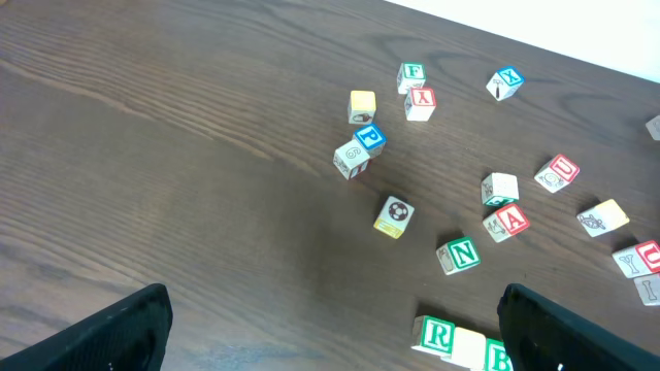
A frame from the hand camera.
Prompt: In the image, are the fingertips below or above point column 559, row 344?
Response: above

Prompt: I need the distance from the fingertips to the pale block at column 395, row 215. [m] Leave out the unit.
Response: 0.267

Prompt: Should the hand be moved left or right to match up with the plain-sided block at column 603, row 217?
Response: right

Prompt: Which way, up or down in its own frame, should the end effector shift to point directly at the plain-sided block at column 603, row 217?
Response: down

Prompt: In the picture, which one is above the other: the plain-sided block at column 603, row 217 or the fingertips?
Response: the plain-sided block at column 603, row 217

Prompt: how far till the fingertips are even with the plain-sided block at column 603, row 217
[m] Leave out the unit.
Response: 0.253

